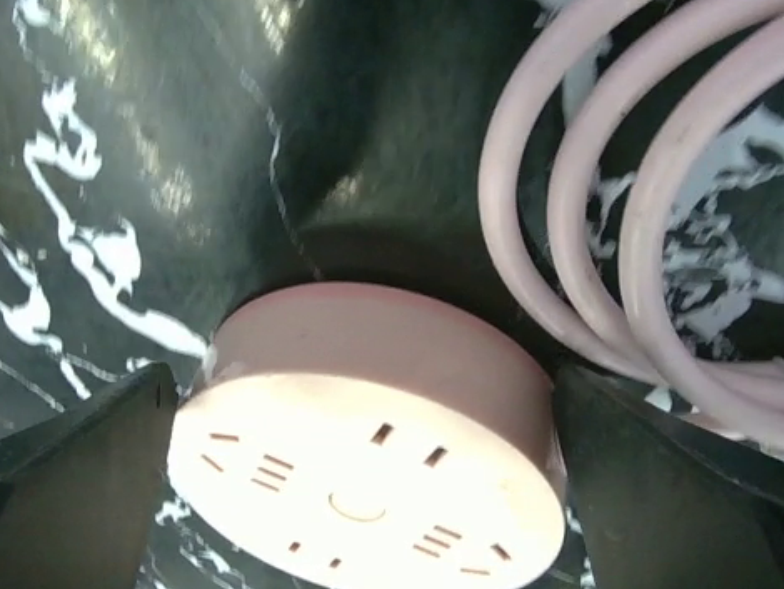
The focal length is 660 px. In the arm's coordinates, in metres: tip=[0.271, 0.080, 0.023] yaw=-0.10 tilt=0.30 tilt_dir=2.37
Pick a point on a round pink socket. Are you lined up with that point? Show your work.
Round pink socket: pixel (366, 459)
Where the gripper would land: (362, 374)
Error right in the image ≈ 0.003 m
Error up in the image ≈ -0.015 m
Image right, in the arm's axes = (cos(yaw), sin(yaw)) = (cos(-0.10), sin(-0.10)) = (0.995, -0.100)
Image up, in the arm's axes = (-sin(yaw), cos(yaw)) = (0.100, 0.995)
Move = error right * image right + error up * image up = 0.003 * (0.995, -0.100) + (-0.015) * (0.100, 0.995) = (0.001, -0.015) m
Target = tip + move = (0.271, 0.080) + (0.001, -0.015) = (0.272, 0.065) m
Distance to move = sqrt(0.001^2 + (-0.015)^2) = 0.015 m
Lined up (within 0.02 m)? 0.015 < 0.02, so yes
